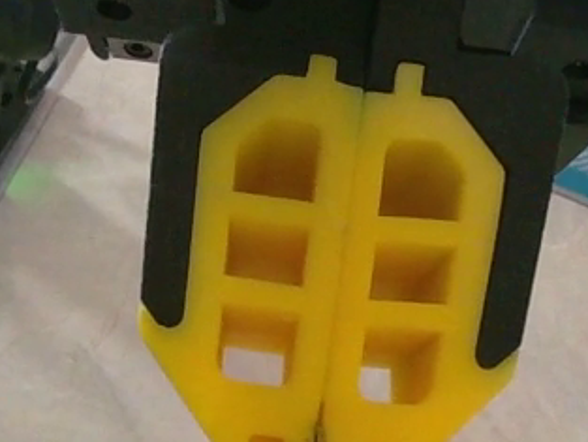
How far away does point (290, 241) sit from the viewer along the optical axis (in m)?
0.095

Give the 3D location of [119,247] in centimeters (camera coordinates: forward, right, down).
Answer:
(43.1, -10.3, 1.6)

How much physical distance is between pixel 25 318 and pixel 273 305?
1.015ft

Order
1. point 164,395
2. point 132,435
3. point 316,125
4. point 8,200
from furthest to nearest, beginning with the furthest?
1. point 8,200
2. point 164,395
3. point 132,435
4. point 316,125

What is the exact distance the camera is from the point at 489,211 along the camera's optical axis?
0.094 meters

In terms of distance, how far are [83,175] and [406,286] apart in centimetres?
39.2

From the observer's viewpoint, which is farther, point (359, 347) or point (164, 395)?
point (164, 395)

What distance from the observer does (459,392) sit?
0.095 m

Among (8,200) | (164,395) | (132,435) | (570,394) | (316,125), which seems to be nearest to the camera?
(316,125)

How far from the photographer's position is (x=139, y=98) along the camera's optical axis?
54.2 centimetres

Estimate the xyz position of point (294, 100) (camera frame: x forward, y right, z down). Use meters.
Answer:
(0.093, 0.000, -0.015)

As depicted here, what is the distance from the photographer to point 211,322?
93 millimetres

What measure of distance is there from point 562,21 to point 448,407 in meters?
0.064

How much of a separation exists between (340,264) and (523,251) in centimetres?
2.3

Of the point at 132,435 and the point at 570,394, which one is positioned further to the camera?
the point at 570,394

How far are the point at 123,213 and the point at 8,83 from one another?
11.4 cm

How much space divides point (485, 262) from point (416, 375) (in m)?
0.018

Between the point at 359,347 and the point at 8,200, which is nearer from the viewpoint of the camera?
the point at 359,347

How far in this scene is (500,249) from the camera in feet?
0.310

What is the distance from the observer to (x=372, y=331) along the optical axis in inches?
3.74

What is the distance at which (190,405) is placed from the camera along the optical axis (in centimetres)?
9.4

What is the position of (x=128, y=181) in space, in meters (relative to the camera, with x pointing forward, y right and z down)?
(0.475, -0.106, -0.025)

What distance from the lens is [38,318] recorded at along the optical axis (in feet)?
1.222
